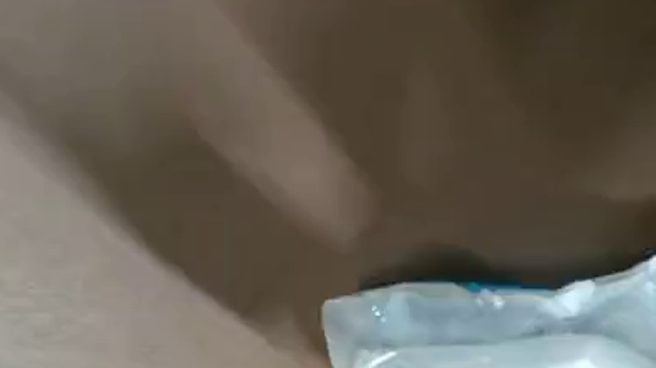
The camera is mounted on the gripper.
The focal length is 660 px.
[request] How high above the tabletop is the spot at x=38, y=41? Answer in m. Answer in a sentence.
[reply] Relative to the tabletop, the height of the spot at x=38, y=41 is 0.000 m.
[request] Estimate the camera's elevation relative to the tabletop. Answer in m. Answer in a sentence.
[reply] The lens's height over the tabletop is 0.112 m.
